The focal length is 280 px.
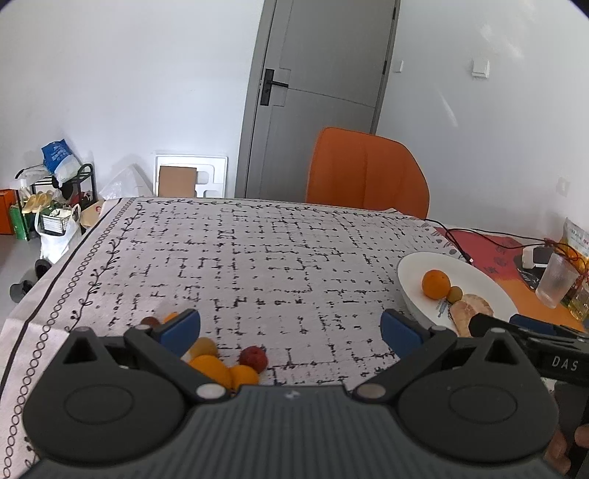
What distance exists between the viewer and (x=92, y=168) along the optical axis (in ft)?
4.60

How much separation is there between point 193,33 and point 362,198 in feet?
4.59

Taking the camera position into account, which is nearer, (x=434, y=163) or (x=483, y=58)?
(x=483, y=58)

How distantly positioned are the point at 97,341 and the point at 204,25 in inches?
70.09

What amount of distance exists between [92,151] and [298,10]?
5.217 feet

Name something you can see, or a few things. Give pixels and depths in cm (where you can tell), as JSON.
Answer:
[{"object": "black-and-white patterned tablecloth", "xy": [258, 258], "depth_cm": 36.8}, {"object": "white plate", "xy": [475, 273], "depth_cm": 37.3}, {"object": "ribbed glass", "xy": [556, 280]}]

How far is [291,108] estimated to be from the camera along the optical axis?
155.2cm

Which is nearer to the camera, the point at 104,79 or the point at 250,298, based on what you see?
the point at 250,298

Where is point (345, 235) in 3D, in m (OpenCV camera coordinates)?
(0.092, -0.018, 0.477)

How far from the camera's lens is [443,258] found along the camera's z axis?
0.39 metres

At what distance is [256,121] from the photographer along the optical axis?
5.084ft

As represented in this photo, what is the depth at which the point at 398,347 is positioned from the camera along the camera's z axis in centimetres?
11.0

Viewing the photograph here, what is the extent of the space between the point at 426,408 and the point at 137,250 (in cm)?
38.2

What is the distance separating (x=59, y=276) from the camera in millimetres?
253

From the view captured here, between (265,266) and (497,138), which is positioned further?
(497,138)

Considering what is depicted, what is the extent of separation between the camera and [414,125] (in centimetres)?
133.1

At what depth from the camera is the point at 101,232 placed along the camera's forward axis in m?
0.35

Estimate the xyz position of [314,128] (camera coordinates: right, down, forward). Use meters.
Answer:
(0.137, -0.758, 1.649)
